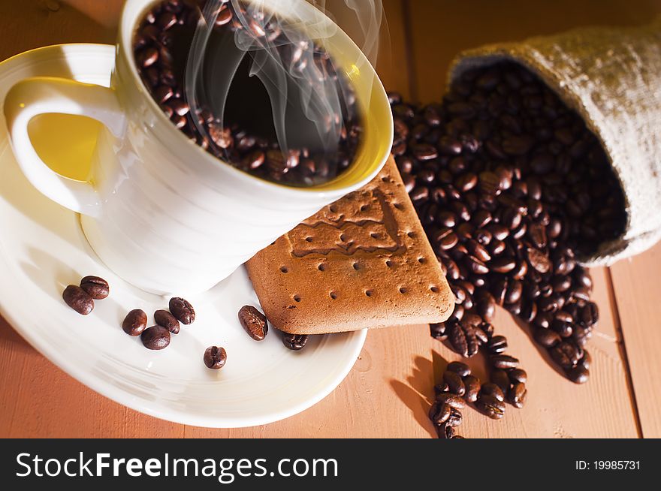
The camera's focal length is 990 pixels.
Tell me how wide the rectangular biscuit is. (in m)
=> 0.062 m
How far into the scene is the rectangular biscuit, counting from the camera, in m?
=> 0.343 m
